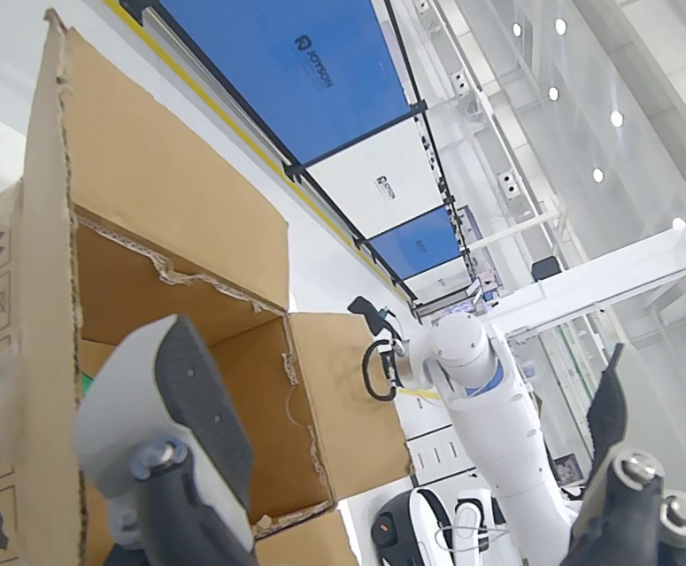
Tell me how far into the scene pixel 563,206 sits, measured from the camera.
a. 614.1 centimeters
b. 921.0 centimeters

a. 614.1 centimeters

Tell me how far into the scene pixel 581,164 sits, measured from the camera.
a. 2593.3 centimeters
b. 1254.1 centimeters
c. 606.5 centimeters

c. 606.5 centimeters

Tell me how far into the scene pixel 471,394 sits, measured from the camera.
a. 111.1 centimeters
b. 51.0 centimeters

b. 51.0 centimeters

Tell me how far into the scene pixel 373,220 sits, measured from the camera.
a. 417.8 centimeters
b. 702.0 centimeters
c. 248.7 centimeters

a. 417.8 centimeters

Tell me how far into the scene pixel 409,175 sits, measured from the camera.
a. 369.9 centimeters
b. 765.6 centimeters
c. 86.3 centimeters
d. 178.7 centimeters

a. 369.9 centimeters

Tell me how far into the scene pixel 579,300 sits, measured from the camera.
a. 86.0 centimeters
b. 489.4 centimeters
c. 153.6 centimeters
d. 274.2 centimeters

b. 489.4 centimeters

